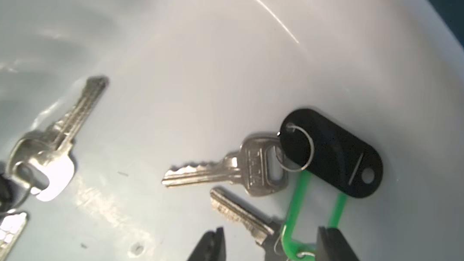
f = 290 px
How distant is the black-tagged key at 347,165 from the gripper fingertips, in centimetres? 5 cm
